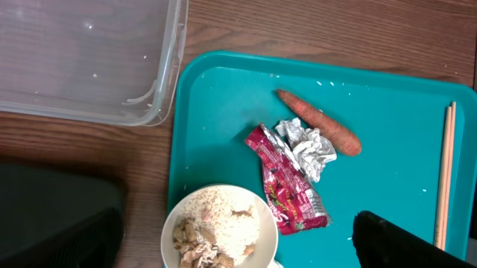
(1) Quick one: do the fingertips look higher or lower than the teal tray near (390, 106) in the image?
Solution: lower
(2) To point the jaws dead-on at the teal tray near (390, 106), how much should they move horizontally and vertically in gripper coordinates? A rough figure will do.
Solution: right: 20 cm, down: 3 cm
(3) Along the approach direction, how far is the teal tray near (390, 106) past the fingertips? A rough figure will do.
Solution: around 23 cm
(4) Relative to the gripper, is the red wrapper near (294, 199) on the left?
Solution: nope
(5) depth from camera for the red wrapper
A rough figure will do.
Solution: around 27 cm
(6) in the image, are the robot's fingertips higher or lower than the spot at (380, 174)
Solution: lower
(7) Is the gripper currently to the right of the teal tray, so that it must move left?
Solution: nope
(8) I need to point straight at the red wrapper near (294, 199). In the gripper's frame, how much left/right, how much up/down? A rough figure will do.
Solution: right: 6 cm, down: 11 cm
